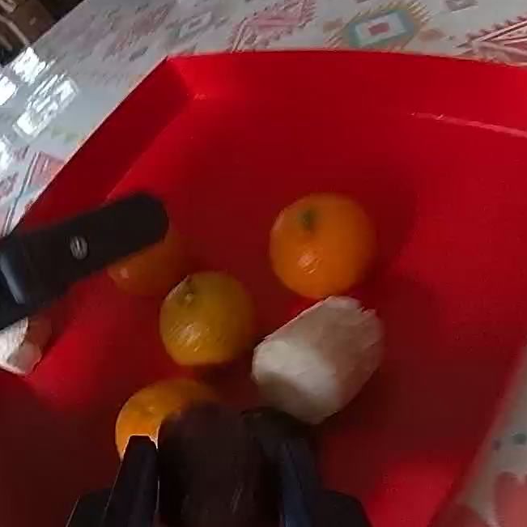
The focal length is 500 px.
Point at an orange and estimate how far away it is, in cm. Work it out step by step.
Location: (320, 240)
Edge pixels: (269, 246), (375, 246)
Apparent size = 375 - 269 = 106 px
Actual size ≈ 3.4 cm
Depth = focal length · actual size / apparent size = 500 · 3.4 / 106 = 16.0 cm
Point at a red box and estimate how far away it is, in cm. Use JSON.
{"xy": [464, 156], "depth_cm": 16.8}
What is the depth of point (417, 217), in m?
0.17
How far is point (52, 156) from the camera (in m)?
0.35
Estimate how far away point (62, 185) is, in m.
0.25
